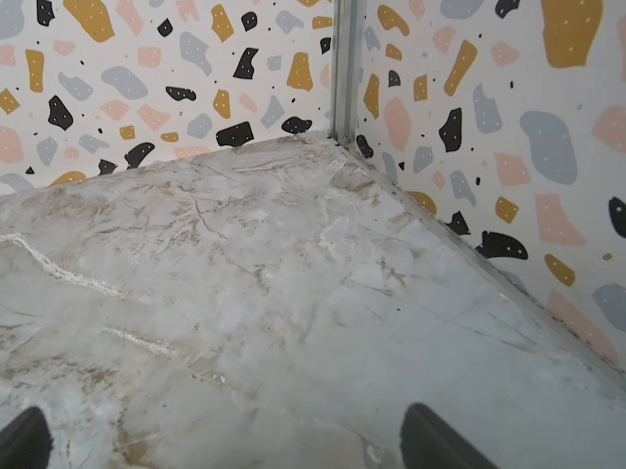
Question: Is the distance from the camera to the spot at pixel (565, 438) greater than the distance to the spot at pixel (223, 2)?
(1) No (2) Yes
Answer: 1

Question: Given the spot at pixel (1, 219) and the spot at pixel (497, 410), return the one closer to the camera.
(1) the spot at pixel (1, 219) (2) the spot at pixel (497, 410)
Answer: 2

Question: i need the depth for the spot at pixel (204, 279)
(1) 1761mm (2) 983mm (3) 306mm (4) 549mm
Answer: 3

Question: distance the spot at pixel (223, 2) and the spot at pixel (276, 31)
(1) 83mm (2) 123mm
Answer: 1

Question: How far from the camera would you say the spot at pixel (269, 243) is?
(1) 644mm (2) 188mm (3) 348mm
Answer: 3

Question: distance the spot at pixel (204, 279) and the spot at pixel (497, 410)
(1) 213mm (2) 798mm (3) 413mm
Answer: 1

